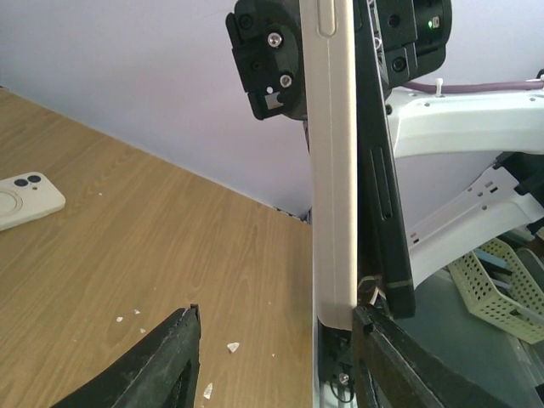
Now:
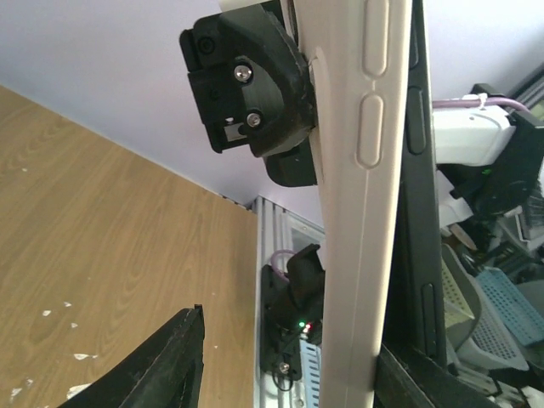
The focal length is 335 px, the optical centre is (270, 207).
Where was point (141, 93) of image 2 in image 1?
[196, 117]
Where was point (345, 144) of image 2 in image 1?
moved
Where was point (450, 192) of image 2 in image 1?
[515, 188]
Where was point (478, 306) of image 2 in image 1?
out of view
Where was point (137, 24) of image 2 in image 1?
[189, 55]
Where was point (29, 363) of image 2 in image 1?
[106, 363]
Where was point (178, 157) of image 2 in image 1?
[233, 174]
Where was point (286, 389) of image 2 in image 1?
[347, 401]
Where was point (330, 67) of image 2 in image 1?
moved
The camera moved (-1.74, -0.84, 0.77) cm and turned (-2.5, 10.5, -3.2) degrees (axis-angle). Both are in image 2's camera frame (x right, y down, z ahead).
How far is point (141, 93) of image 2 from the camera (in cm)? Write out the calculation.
In image 1: (196, 117)
Lens distortion: small
Corrected for the turn = (196, 117) rotated by (2.5, -10.5, 3.2) degrees = (133, 89)
Disparity in x = 133 - 141 = -8 px, too small to triangulate
Depth ~ 63.2 cm
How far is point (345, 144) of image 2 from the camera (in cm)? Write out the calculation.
In image 1: it moved, so can't triangulate
Depth ~ 6.2 cm
